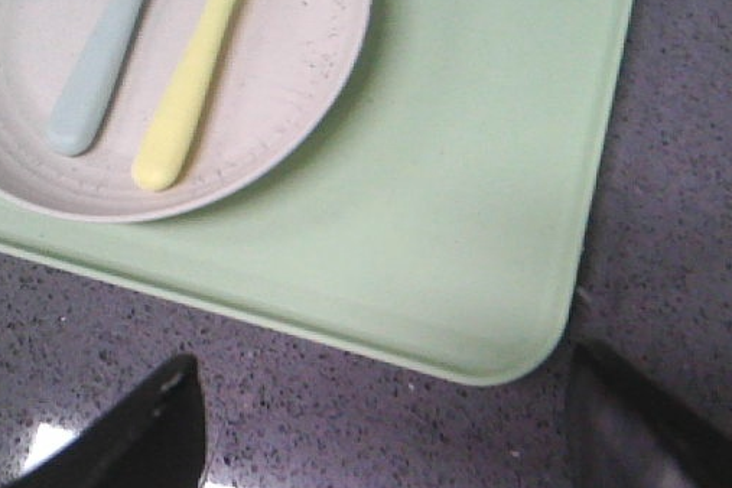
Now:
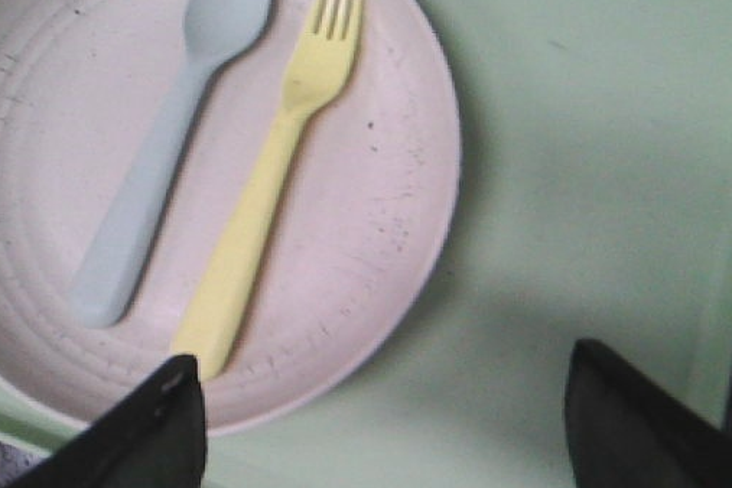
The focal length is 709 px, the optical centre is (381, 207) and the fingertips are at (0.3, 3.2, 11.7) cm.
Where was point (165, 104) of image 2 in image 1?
out of view
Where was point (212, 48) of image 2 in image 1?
out of view
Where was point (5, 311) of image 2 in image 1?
out of view
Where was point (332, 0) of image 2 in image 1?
out of view
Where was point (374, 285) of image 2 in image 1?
[305, 107]
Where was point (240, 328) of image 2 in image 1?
[192, 151]
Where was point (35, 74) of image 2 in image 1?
out of view
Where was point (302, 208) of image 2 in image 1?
[244, 53]
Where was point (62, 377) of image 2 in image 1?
[42, 191]
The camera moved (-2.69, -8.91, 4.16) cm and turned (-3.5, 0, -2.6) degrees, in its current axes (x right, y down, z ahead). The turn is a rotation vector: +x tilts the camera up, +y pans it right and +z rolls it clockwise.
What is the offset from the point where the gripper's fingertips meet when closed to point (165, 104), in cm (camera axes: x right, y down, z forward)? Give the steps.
Same point in image 1: out of view, so can't triangulate
Depth ≈ 27.2 cm
Right of the camera = (x - centre x) × depth / focal length = (165 - 381) × 27.2 / 709 = -8.3 cm
Down from the camera = (y - centre y) × depth / focal length = (104 - 207) × 27.2 / 709 = -4.0 cm
From the fingertips = (right, down, depth) - fingertips = (-8.3, -4.0, 27.2) - (0.3, 3.2, 11.7) = (-8.6, -7.2, 15.5) cm
Would closing now pinch that exact spot? no
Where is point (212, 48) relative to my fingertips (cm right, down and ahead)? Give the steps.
Same point in image 1: out of view, so can't triangulate
Depth ≈ 27.6 cm
Right of the camera = (x - centre x) × depth / focal length = (212 - 381) × 27.6 / 709 = -6.6 cm
Down from the camera = (y - centre y) × depth / focal length = (48 - 207) × 27.6 / 709 = -6.2 cm
From the fingertips = (right, down, depth) - fingertips = (-6.6, -6.2, 27.6) - (0.3, 3.2, 11.7) = (-6.9, -9.4, 15.9) cm
Would closing now pinch that exact spot? no
